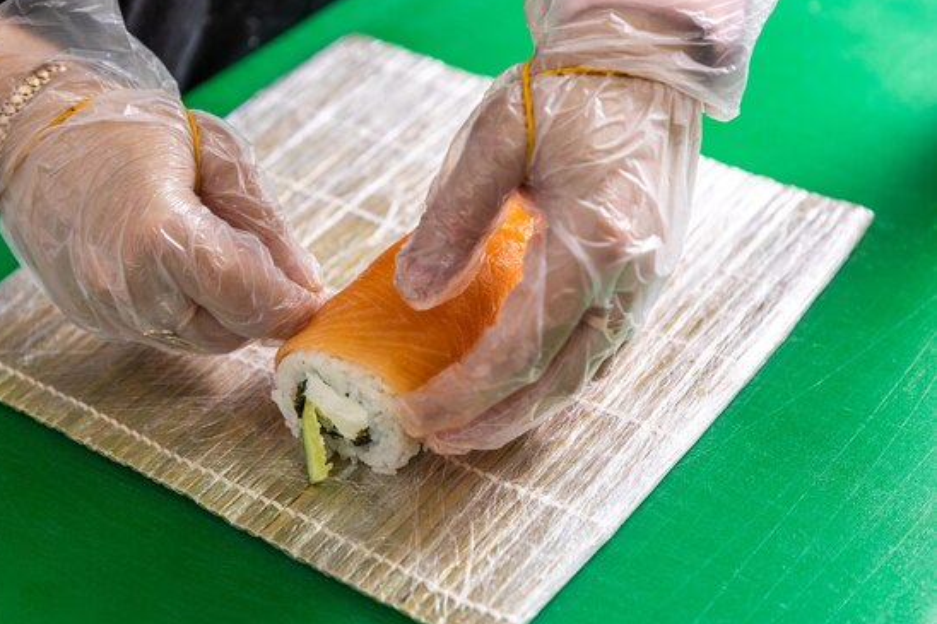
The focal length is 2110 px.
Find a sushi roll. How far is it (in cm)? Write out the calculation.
Position in the image: (385, 353)
Opposite edges: (296, 435), (532, 219)
Span in the image = √((532 - 296)² + (435 - 219)²) = 320 px
Real span ≈ 10.5 cm
Depth = focal length · real span / span in the image = 2110 · 10.5 / 320 = 69.2 cm
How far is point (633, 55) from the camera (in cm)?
66.5
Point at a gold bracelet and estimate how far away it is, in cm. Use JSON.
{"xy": [14, 110], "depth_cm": 73.0}
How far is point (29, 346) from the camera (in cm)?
78.3
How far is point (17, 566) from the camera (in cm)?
69.7
